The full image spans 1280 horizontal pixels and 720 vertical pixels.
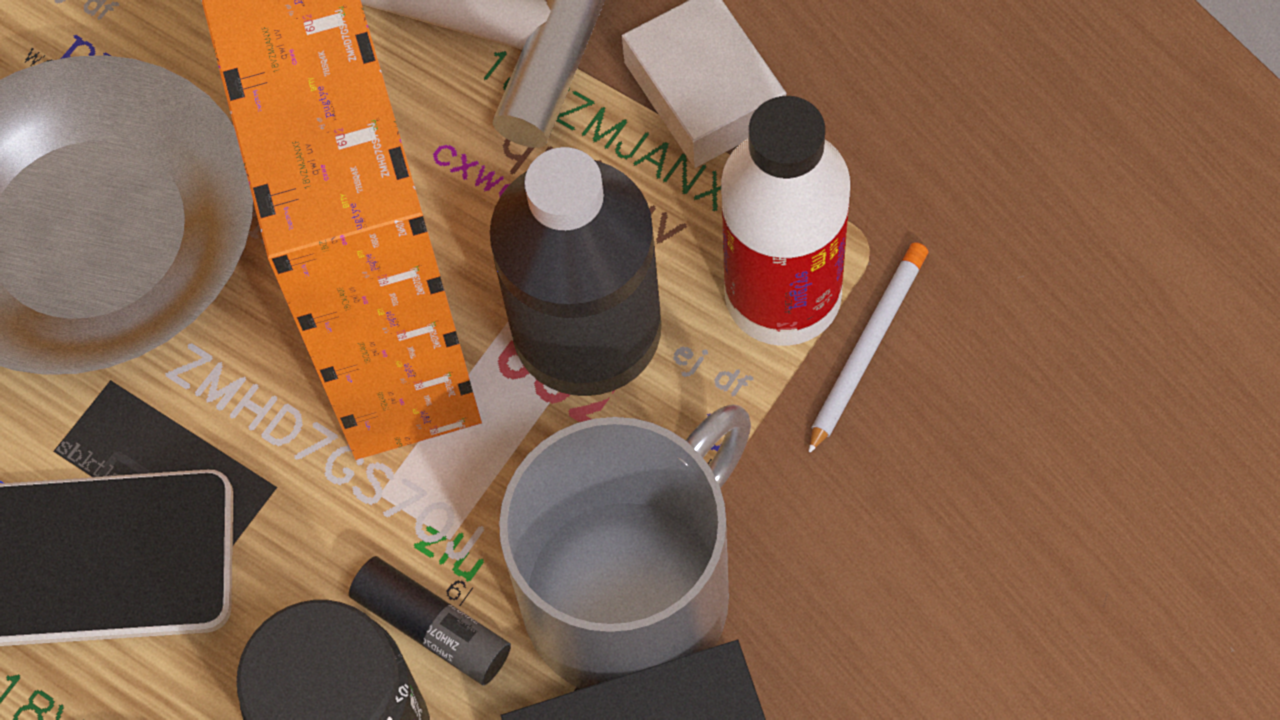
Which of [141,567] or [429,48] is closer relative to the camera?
[141,567]

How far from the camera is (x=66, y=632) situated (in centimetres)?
100.8

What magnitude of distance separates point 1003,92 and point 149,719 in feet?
1.56

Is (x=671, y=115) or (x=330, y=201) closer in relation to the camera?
(x=330, y=201)

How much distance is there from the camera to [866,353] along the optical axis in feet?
3.43

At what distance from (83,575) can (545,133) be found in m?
0.28

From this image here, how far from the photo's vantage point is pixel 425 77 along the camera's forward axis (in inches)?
43.97

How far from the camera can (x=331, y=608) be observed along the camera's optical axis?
2.996ft

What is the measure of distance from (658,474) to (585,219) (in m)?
0.12

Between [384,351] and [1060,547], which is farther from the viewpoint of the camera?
[1060,547]

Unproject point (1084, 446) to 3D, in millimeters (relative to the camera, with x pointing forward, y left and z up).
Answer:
(1032, -193, -37)

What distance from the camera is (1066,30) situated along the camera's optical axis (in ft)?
3.66

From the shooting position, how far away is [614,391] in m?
1.05

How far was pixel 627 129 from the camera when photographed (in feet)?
3.61

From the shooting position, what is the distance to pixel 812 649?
3.286ft

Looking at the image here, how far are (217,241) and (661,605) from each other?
0.26m

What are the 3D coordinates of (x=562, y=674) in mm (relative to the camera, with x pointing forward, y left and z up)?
(991, 32, -131)
